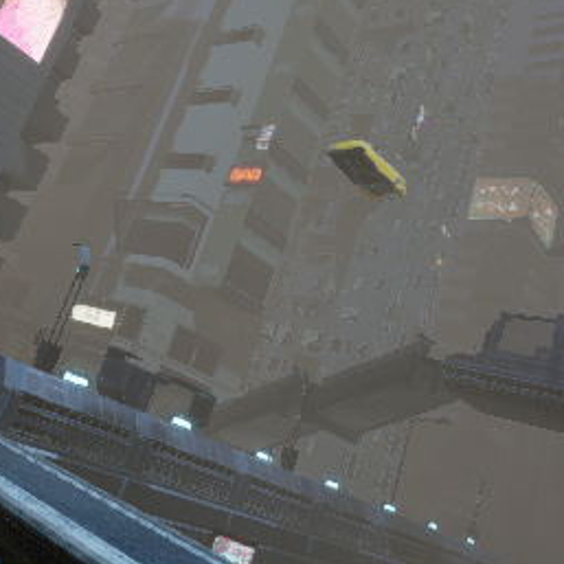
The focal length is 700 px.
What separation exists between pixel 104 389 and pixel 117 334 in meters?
23.6

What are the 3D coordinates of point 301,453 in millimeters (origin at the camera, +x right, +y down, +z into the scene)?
(1211, 14092, 63212)

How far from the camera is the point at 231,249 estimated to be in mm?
52033

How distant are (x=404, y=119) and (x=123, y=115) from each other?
26507 mm

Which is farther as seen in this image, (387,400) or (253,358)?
(253,358)

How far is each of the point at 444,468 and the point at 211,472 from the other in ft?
202

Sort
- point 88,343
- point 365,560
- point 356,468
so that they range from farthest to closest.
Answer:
point 356,468
point 88,343
point 365,560

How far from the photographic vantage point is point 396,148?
66.6 metres

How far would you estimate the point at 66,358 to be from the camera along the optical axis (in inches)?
2096

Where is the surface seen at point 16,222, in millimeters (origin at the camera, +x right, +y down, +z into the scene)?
(-13908, -3107, 35037)

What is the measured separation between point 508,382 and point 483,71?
51470 millimetres

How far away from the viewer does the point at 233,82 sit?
5466 centimetres

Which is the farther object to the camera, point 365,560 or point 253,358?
point 253,358

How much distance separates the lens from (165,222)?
5361 cm

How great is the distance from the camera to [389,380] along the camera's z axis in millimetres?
37314

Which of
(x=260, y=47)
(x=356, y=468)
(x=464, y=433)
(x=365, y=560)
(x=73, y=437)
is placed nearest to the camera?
(x=73, y=437)

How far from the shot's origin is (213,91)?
56150 millimetres

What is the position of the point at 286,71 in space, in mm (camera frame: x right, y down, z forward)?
(257, -17335, 56206)

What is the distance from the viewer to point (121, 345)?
50.3 meters

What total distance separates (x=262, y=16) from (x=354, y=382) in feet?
108

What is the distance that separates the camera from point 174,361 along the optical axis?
5250cm

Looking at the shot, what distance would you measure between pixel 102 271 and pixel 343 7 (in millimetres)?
31039

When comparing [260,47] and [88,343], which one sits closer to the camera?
[88,343]
